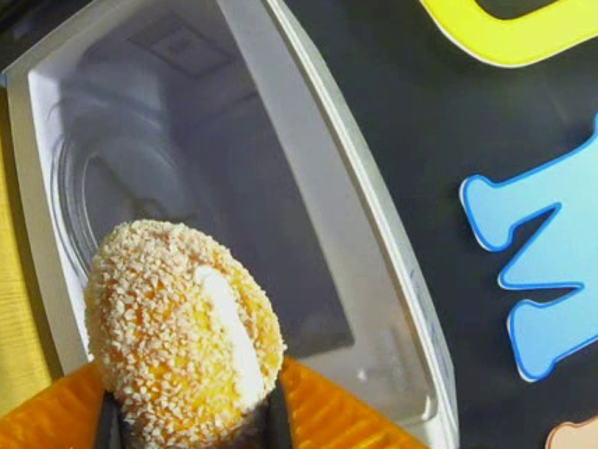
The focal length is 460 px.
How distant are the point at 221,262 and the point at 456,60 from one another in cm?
56.9

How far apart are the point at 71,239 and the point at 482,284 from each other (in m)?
0.515

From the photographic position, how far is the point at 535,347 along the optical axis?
1.846ft

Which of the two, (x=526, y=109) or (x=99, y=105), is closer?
(x=99, y=105)

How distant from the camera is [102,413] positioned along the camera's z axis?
10.0 cm

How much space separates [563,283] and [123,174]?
0.587m

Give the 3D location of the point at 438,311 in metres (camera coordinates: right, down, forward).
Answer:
(0.196, 0.136, 0.589)

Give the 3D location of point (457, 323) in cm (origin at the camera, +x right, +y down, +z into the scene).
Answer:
(22.5, 15.7, 58.3)

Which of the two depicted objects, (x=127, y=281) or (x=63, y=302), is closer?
(x=127, y=281)

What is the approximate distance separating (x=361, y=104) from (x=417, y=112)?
0.079 meters

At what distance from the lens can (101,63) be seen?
330 millimetres

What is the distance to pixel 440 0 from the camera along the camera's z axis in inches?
21.62

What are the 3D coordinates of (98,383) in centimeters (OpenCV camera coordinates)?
(-5.5, 5.5, 11.4)

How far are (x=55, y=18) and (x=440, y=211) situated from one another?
1.686 feet

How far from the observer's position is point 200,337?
0.111m

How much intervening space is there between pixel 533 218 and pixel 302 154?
47.9cm

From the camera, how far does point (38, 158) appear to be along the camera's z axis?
0.900 ft

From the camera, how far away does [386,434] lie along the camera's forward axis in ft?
0.329

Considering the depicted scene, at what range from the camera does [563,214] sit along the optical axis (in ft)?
1.803

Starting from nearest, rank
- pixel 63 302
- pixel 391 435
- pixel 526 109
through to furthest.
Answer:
pixel 391 435 < pixel 63 302 < pixel 526 109

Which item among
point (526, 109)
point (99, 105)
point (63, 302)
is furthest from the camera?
point (526, 109)

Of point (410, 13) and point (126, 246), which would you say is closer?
point (126, 246)

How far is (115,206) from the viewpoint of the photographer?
1.076 feet
